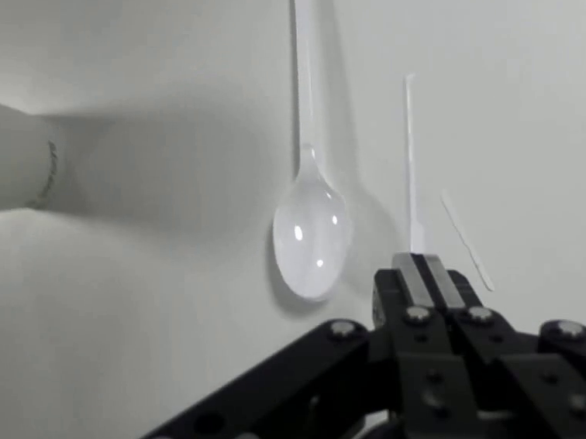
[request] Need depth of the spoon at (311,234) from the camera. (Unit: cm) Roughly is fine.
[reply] 24 centimeters
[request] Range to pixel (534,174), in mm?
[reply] 225 millimeters
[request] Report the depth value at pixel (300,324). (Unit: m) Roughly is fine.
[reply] 0.26 meters
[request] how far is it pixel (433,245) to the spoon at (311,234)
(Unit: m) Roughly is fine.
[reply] 0.06 meters
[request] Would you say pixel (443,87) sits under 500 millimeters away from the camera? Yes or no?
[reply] Yes
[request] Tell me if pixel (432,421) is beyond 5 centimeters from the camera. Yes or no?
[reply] Yes
